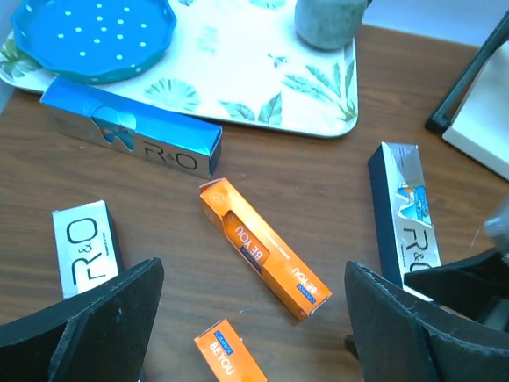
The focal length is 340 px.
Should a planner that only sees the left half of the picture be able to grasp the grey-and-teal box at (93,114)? Yes.
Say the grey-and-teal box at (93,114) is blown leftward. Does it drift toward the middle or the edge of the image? The edge.
